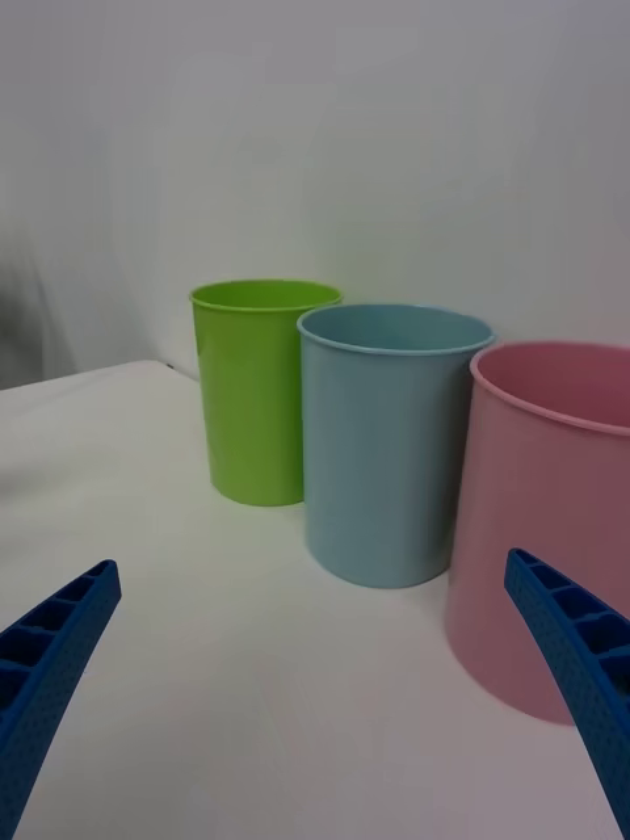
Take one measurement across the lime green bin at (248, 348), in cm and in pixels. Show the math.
True size ≈ 26.9 cm
Opposite edges: (265, 280), (265, 504)
Size in pixels = 504 - 280 = 224 px
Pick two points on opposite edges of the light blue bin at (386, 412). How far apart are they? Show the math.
True size ≈ 26.7 cm
Opposite edges: (395, 305), (395, 587)
Size in pixels = 587 - 305 = 282 px
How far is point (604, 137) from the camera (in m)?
0.36
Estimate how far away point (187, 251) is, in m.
0.83
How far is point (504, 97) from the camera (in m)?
0.41
